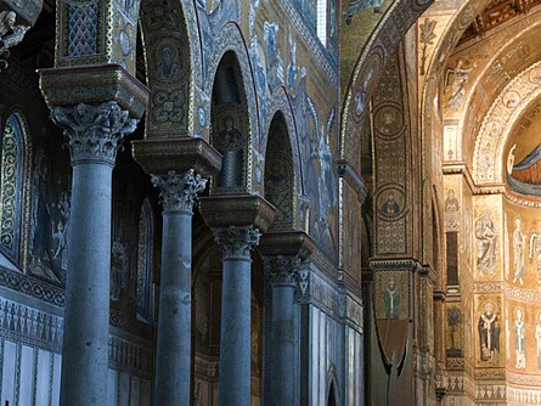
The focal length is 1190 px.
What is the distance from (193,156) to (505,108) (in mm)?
29316

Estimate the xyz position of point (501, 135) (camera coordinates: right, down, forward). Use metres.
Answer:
(8.60, -2.52, 44.07)

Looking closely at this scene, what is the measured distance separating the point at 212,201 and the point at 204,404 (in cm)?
1226

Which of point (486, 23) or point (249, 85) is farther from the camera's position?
point (486, 23)

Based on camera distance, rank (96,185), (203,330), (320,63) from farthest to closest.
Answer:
(203,330)
(320,63)
(96,185)

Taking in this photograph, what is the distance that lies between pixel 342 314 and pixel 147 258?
449 centimetres

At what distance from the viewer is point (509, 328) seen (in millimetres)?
44314

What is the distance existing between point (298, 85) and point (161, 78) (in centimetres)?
686

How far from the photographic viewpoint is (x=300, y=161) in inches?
908

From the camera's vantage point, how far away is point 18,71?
21265 mm

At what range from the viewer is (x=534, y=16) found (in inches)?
1610

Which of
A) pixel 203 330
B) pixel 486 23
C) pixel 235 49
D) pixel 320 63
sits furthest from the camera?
pixel 486 23

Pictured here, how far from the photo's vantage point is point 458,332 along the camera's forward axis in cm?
4096

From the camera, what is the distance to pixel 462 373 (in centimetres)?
4074

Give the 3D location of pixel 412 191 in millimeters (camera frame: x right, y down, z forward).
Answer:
(4131, -337, 34420)

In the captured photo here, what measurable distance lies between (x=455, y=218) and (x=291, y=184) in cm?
1985

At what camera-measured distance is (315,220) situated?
24.3m

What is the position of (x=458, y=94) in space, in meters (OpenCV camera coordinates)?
(6.60, -3.81, 41.56)

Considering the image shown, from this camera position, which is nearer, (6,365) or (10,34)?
(10,34)

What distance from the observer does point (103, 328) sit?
13.5 meters

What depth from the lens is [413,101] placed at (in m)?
35.0

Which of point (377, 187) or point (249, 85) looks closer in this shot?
point (249, 85)

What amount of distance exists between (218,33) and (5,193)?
523 cm
